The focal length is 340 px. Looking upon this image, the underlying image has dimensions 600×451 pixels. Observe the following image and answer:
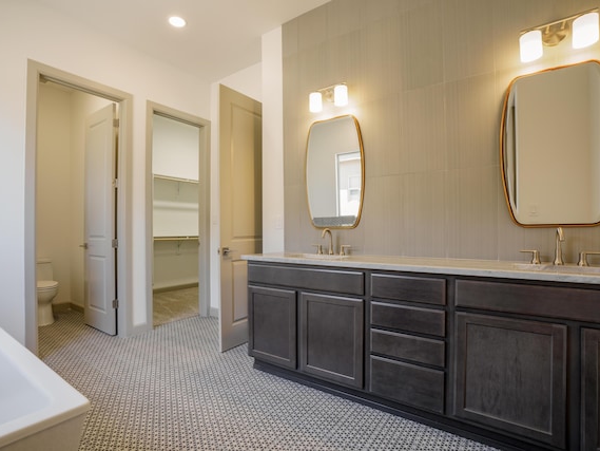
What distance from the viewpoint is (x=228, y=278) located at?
3024mm

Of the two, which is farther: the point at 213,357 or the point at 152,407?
the point at 213,357

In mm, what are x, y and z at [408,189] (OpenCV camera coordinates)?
(768, -254, 2401)

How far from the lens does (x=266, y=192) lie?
324 cm

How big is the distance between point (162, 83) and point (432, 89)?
2.85m

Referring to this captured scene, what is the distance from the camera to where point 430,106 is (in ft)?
7.57

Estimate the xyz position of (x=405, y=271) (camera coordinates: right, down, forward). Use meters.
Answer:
(0.58, 0.26, 1.88)

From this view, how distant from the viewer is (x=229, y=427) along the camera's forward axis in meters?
1.83

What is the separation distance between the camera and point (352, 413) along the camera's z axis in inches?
78.4

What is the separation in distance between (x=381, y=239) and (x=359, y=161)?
2.08 feet

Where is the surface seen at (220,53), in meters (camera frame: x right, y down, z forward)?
(-0.84, -1.82, 3.57)

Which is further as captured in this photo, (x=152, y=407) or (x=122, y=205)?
(x=122, y=205)

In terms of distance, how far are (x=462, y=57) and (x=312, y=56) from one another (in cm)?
124

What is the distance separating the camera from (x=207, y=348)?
121 inches

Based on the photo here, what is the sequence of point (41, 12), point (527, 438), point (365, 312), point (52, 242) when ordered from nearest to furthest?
1. point (527, 438)
2. point (365, 312)
3. point (41, 12)
4. point (52, 242)

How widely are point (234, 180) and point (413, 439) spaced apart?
242 centimetres

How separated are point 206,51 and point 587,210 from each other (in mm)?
3504

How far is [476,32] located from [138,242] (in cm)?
336

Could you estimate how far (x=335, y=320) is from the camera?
2.14 m

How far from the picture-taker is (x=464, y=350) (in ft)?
5.59

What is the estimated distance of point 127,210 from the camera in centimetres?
334

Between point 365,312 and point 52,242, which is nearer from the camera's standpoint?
point 365,312

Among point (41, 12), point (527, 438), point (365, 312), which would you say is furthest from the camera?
point (41, 12)
